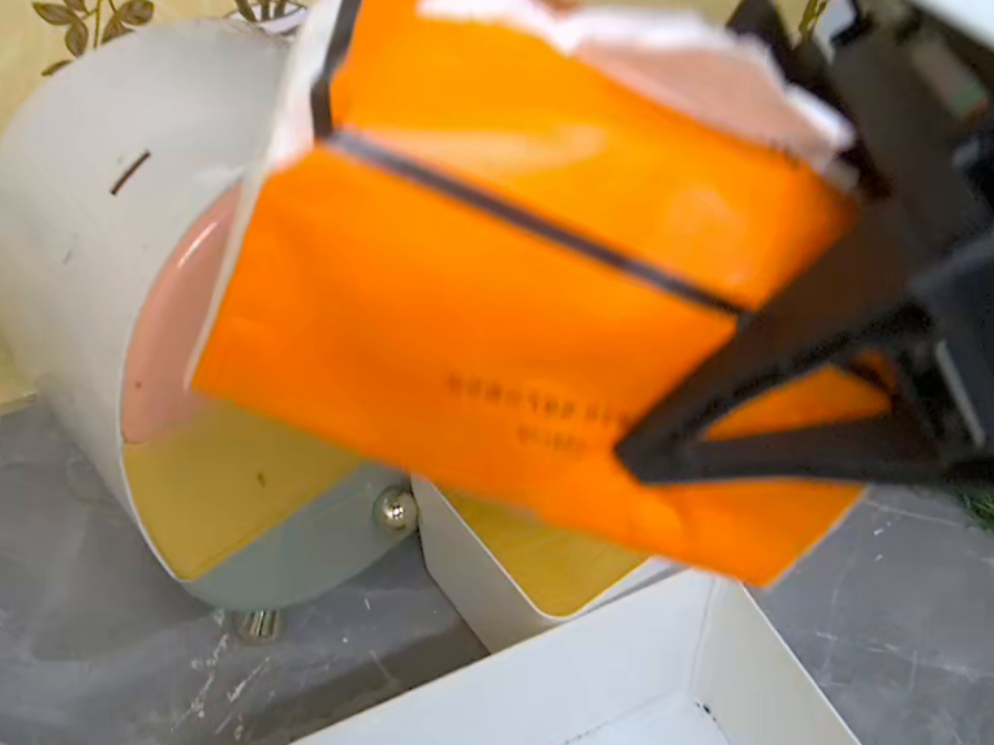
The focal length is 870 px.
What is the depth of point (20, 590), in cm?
50.7
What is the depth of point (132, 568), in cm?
51.3
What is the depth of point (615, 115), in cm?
17.0
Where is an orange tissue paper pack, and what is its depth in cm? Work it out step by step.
Position in the image: (506, 240)
Opposite edges: (502, 501), (650, 14)
Apparent size = √((650 − 502)² + (501 − 14)²) = 509 px
Physical size ≈ 10.6 cm
Distance from the camera = focal length × physical size / apparent size = 870 × 10.6 / 509 = 18.1 cm
